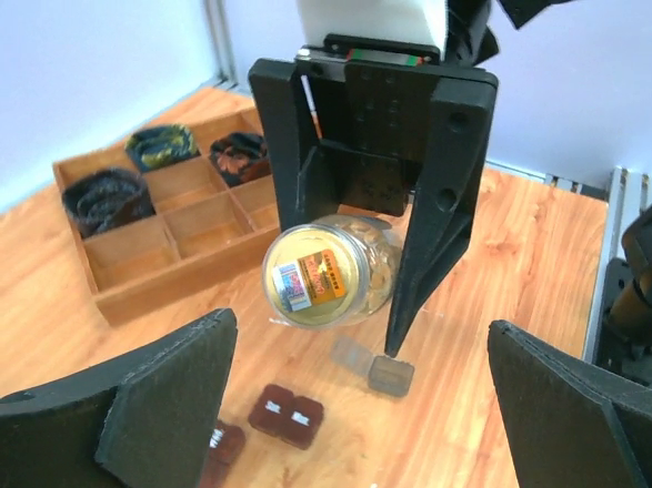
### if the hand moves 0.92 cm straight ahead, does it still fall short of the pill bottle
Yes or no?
yes

